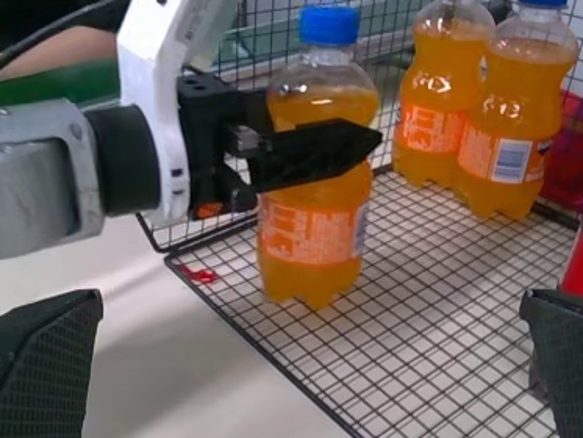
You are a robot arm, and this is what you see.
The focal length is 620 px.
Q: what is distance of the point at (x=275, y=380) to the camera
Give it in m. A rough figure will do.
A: 0.32 metres
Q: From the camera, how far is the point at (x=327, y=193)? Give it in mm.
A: 325 millimetres
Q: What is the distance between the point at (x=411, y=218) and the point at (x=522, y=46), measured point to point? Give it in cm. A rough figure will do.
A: 13 centimetres
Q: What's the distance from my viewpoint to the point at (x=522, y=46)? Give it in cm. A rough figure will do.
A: 41 centimetres
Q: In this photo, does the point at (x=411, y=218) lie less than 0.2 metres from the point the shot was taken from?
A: no
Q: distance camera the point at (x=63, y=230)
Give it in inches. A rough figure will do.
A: 10 inches
